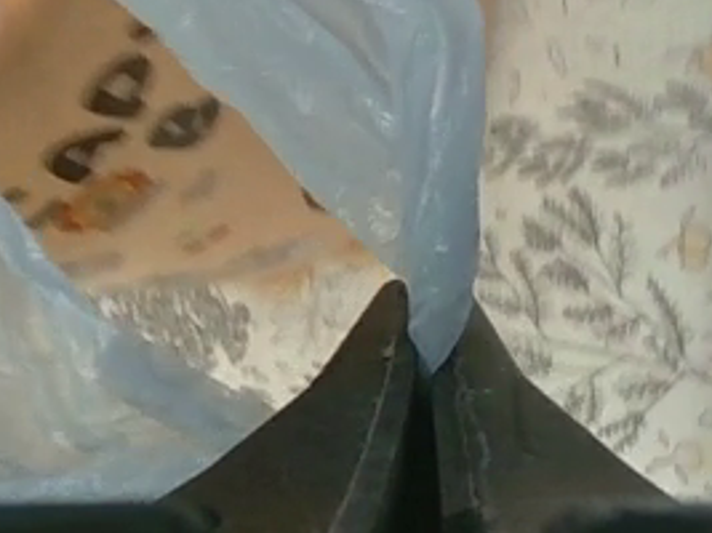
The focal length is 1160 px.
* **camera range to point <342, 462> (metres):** 0.089
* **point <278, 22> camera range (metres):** 0.150
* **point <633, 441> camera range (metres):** 0.378
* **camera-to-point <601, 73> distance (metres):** 0.388
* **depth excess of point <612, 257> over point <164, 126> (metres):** 0.124
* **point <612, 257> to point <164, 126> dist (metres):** 0.181
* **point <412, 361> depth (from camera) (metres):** 0.115
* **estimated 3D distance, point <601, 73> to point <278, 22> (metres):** 0.259
